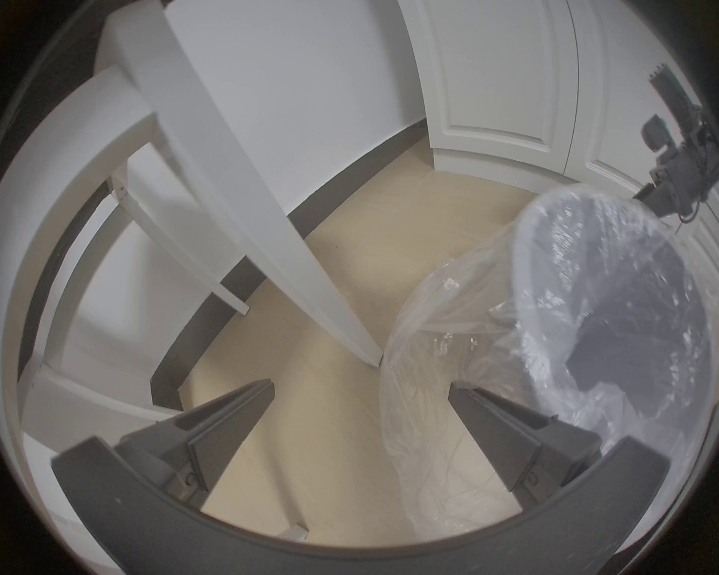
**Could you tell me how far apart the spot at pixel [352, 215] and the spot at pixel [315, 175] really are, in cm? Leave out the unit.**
16.5

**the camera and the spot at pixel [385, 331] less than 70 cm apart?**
yes

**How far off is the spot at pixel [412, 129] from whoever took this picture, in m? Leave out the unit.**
0.709

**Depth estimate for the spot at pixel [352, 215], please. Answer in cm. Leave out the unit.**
56.4

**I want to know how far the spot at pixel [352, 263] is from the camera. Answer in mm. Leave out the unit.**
453

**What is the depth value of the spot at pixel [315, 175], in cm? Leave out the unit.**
50.9

